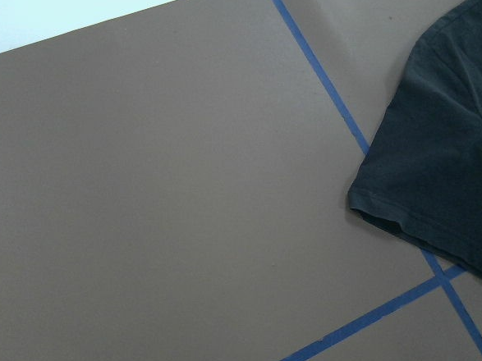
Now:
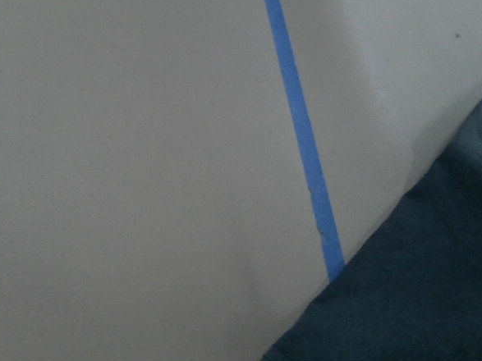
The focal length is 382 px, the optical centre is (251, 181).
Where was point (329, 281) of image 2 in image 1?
[365, 155]
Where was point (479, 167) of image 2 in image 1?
[418, 86]
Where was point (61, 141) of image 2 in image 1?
[217, 123]
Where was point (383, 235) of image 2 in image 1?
[382, 128]
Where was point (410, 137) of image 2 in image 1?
[381, 79]
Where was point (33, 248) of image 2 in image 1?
[229, 175]
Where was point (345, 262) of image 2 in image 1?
[369, 145]
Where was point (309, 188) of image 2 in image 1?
[342, 116]
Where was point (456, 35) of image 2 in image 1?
[390, 18]
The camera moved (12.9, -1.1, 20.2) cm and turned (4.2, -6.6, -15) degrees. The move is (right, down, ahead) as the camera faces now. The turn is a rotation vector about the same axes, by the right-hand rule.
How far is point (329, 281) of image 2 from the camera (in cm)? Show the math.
In image 1: (365, 155)
Lens distortion: small
Corrected for the turn = (365, 155) rotated by (-4.2, 6.6, 15) degrees = (414, 220)
Parallax in x = 414 − 329 = 85 px
Pixels from centre = 414 − 251 = 163 px
Depth = (focal length × move right − pixels from centre × move ahead) / parallax = (382 × 12.9 − 163 × 20.2) / 85 = (4927.8 − 3292.6) / 85 = 1635.2 / 85 = 19.2 cm
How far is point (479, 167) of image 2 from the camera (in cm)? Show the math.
In image 1: (418, 86)
Lens distortion: small
Corrected for the turn = (418, 86) rotated by (-4.2, 6.6, 15) degrees = (487, 164)
Parallax in x = 487 − 479 = 8 px, too small to triangulate
Estimated depth ≈ 21.4 cm
